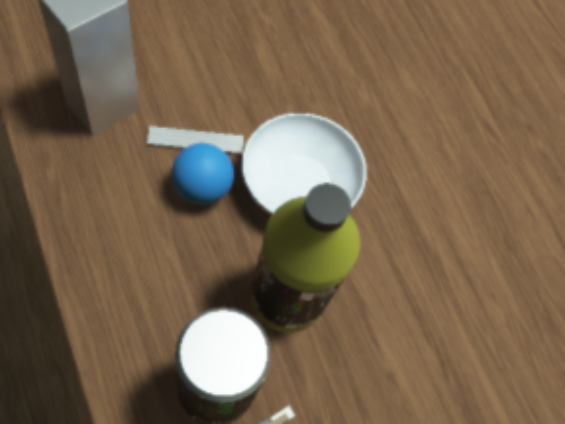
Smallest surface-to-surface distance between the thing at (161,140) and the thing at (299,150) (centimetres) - 1.7 centimeters
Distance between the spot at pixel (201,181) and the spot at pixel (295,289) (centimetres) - 15.1 centimeters
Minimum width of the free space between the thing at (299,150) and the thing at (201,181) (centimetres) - 0.8 centimeters
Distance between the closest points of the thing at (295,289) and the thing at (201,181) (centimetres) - 7.0 centimeters
